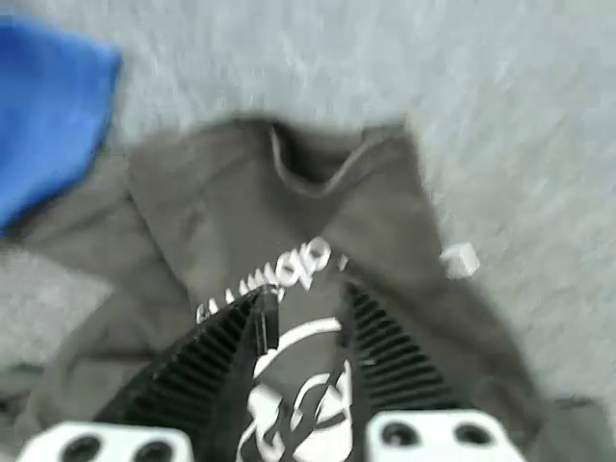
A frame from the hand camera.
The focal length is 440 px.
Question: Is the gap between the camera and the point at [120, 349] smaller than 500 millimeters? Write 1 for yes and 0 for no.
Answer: 1

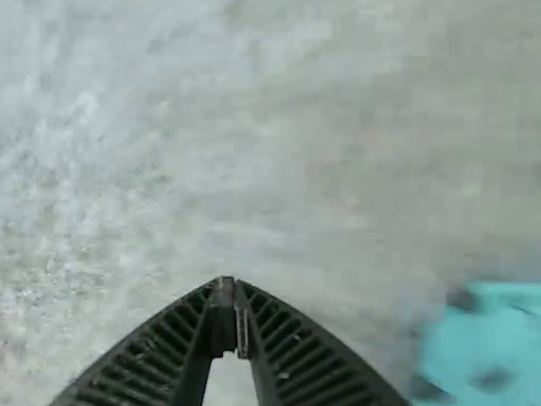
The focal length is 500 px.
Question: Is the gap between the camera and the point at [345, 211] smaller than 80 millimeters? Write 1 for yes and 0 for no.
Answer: 0

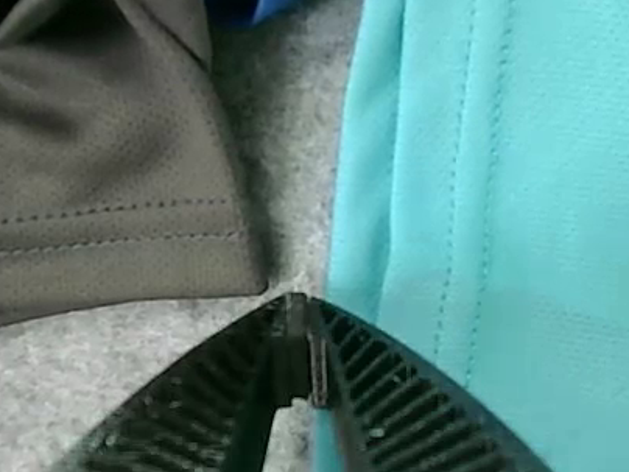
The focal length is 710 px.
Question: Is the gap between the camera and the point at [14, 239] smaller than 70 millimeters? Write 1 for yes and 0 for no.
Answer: 0

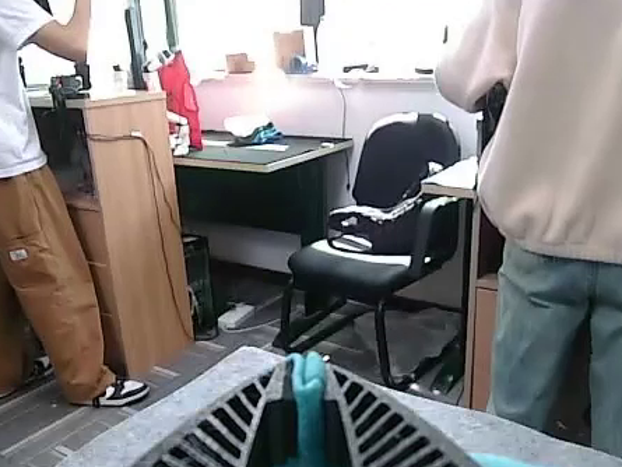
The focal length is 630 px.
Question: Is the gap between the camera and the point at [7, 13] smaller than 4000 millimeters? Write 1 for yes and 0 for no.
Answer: 1

